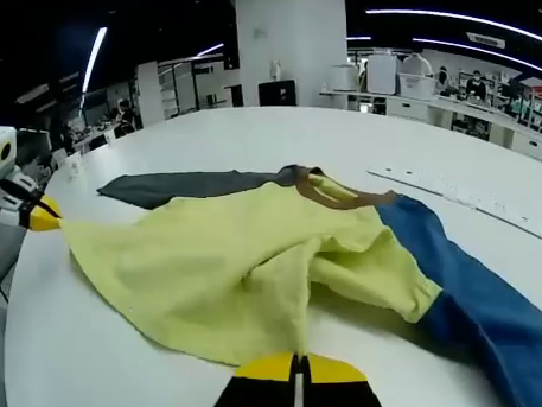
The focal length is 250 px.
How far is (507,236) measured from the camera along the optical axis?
0.637ft

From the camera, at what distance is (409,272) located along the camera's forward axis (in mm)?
147

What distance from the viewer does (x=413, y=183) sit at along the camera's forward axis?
0.325 m

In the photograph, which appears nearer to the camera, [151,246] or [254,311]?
[254,311]

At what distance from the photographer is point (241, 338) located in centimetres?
13.7

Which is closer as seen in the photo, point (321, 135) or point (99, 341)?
point (99, 341)

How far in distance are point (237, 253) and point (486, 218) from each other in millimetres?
301

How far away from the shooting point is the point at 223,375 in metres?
0.123

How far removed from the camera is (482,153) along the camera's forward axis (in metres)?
0.472

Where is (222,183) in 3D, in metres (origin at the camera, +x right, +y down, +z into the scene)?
(-0.073, -0.031, 0.371)

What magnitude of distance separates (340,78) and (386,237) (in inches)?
94.54

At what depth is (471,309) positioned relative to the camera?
0.120 m

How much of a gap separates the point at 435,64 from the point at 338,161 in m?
6.113

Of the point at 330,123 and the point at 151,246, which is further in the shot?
the point at 330,123

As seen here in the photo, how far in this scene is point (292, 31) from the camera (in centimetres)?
219.4

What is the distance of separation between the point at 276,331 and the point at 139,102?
626.3 cm

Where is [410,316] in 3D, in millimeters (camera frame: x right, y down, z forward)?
(87, 69, 127)

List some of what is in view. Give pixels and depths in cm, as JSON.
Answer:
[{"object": "white strip", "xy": [460, 199], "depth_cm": 27.2}]
